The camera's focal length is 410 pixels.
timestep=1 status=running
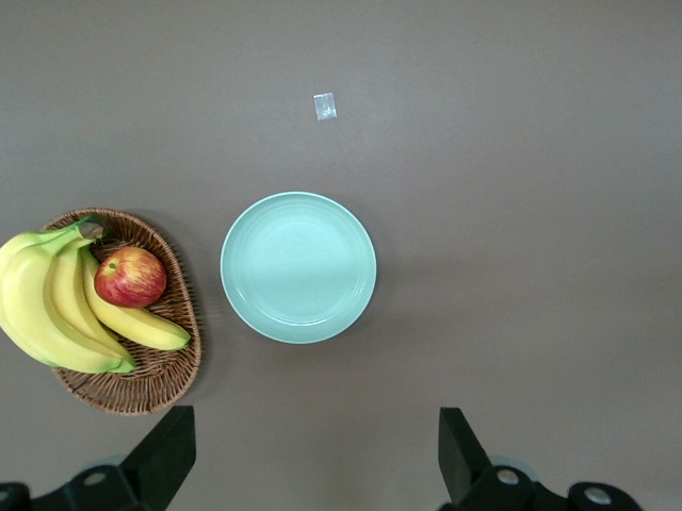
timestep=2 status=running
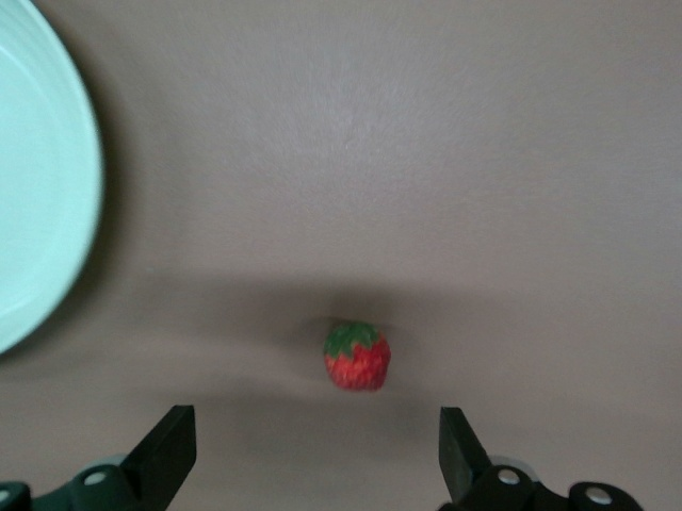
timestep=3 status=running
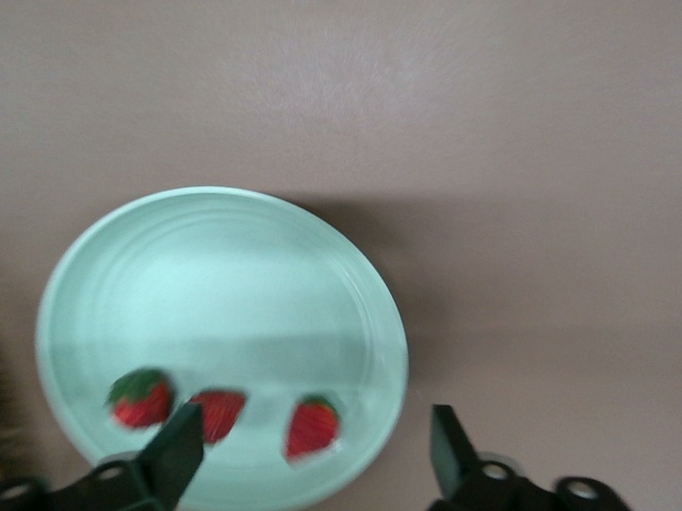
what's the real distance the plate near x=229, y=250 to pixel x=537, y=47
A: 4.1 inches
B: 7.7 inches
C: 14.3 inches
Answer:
B
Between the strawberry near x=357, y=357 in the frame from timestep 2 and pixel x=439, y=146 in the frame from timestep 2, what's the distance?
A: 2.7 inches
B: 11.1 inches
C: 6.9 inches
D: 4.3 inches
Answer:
D
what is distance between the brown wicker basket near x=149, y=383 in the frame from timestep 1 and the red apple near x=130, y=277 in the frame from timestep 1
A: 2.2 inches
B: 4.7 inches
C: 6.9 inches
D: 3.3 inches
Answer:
C
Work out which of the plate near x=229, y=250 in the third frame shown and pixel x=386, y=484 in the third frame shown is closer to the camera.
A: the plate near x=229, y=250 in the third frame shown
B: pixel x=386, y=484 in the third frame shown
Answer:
A
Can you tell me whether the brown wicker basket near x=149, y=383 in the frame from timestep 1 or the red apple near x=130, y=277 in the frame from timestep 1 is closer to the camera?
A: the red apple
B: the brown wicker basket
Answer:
A
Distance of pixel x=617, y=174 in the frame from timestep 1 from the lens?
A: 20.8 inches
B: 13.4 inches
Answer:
A
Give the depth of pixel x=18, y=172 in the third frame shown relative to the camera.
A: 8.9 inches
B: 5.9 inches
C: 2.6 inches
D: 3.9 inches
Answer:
A
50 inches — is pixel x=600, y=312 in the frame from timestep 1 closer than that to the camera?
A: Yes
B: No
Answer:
A
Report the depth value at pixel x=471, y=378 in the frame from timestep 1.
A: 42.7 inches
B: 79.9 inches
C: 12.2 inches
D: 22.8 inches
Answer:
D
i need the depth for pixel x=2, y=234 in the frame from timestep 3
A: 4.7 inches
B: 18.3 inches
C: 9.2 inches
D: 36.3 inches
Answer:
C
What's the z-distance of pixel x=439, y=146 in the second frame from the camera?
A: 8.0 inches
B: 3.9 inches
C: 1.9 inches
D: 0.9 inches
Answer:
A
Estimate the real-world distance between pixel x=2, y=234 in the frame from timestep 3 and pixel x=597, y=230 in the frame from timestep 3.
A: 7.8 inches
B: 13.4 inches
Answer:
B
